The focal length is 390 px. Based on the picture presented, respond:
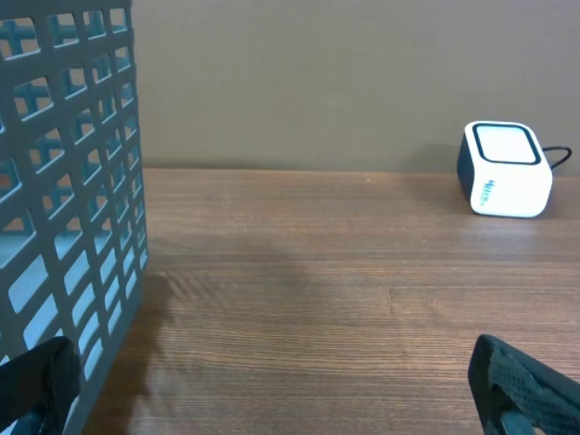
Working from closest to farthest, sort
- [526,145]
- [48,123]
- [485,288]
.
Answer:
[48,123] < [485,288] < [526,145]

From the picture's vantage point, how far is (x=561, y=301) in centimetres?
36.9

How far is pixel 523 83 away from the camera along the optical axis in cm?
57.0

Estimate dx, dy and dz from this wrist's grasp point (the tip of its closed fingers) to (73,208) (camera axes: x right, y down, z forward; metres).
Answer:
(-0.106, -0.039, 0.099)

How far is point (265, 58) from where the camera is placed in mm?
563

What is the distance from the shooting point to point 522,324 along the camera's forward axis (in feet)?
1.13

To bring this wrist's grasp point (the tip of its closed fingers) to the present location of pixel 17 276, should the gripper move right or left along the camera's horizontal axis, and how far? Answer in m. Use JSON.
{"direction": "left", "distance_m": 0.105}

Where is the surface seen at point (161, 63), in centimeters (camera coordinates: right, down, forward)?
(-19.0, -22.7, 56.9)

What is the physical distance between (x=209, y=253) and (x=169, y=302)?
0.277 ft

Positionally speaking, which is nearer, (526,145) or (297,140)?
(526,145)

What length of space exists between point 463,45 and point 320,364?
1.573 ft

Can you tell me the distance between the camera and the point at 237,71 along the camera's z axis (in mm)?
574

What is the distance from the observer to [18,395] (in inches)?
2.85

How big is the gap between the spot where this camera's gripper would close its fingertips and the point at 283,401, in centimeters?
20.5

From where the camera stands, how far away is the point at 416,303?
36.5 cm

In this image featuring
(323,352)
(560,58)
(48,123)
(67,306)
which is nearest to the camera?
(48,123)

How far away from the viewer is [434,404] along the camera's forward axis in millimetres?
278

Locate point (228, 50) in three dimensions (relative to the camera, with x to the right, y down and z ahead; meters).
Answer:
(-0.088, -0.240, 0.559)

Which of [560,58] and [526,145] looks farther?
[560,58]

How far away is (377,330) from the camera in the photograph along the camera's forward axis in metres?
0.34

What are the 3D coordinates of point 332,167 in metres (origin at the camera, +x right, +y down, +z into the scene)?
(0.069, -0.082, 0.642)

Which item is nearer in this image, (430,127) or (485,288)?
(485,288)

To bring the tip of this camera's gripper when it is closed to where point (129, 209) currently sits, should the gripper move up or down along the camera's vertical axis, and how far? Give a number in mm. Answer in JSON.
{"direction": "up", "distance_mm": 40}

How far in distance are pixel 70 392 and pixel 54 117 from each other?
5.15 inches

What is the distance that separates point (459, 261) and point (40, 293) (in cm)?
38.7

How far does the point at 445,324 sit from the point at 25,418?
12.94 inches

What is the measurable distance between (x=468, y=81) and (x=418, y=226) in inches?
9.68
